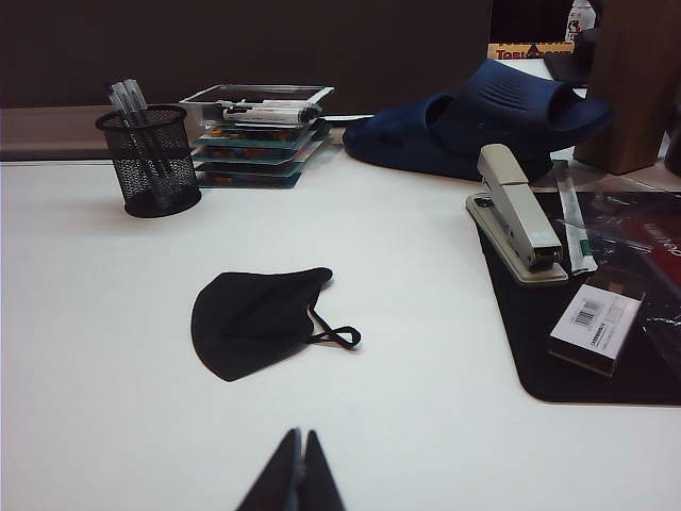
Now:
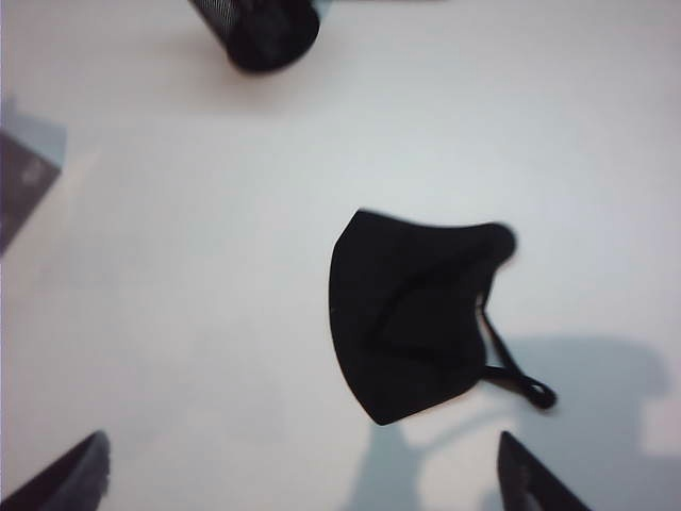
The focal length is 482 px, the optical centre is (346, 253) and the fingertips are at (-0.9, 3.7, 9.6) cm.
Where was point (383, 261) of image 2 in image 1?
[239, 293]
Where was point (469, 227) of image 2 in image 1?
[302, 271]
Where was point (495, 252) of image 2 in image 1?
[319, 279]
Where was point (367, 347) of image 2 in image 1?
[221, 339]
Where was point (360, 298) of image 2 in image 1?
[218, 314]
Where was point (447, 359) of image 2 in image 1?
[284, 336]
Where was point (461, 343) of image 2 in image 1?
[294, 326]
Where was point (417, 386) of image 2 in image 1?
[260, 354]
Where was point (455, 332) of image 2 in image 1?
[291, 321]
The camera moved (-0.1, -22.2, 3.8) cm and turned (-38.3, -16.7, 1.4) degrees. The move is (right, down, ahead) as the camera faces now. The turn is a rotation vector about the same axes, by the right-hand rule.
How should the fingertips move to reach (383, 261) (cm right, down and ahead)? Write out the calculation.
Same point in image 1: (239, 293)
Lens distortion: small
With the camera's turn undone = (239, 293) rotated by (38.3, 16.7, -1.4) degrees = (377, -65)
Shift in y = -65 - 261 = -326 px
Pixels from centre = -65 - 253 = -318 px
Depth = (focal length × move down - pixels from centre × move ahead) / shift = (482 × (-22.2) - (-318) × 3.8) / (-326) = (-10700.4 - (-1208.4)) / (-326) = -9492 / (-326) = 29.1 cm
Right of the camera = (x - centre x) × depth / focal length = (383 - 346) × 29.1 / 482 = 2.2 cm
Down from the camera = (y - centre y) × depth / focal length = (261 - 253) × 29.1 / 482 = 0.5 cm
Offset = (right, down, depth) - fingertips = (2.2, 0.5, 29.1) - (-0.9, 3.7, 9.6) = (3.1, -3.2, 19.5) cm
Is that point where the fingertips would close? no
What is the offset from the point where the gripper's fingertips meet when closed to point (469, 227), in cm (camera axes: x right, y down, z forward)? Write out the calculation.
Same point in image 1: (302, 271)
Lens distortion: small
With the camera's turn undone = (302, 271) rotated by (38.3, 16.7, -1.4) degrees = (452, -106)
Shift in y = -106 - 227 = -333 px
Pixels from centre = -106 - 253 = -359 px
Depth = (focal length × move down - pixels from centre × move ahead) / shift = (482 × (-22.2) - (-359) × 3.8) / (-333) = (-10700.4 - (-1364.2)) / (-333) = -9336.2 / (-333) = 28.0 cm
Right of the camera = (x - centre x) × depth / focal length = (469 - 346) × 28.0 / 482 = 7.1 cm
Down from the camera = (y - centre y) × depth / focal length = (227 - 253) × 28.0 / 482 = -1.5 cm
Offset = (right, down, depth) - fingertips = (7.1, -1.5, 28.0) - (-0.9, 3.7, 9.6) = (8.0, -5.2, 18.4) cm
Is that point where the fingertips would close? no
